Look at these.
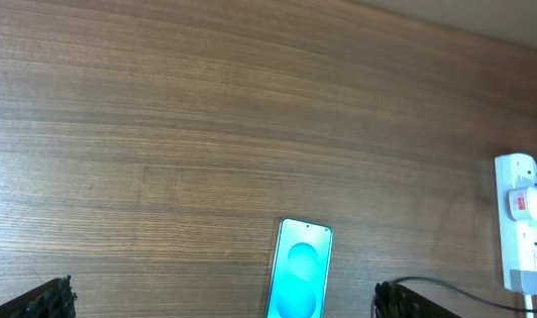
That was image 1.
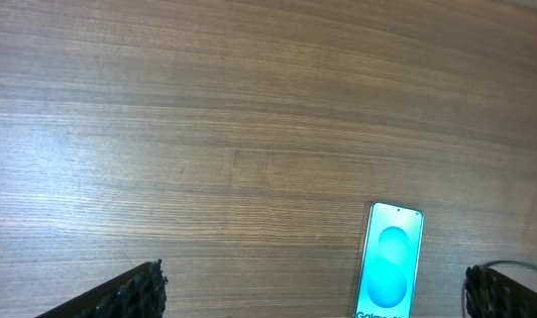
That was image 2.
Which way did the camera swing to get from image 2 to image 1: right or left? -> right
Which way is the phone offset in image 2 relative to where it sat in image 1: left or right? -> right
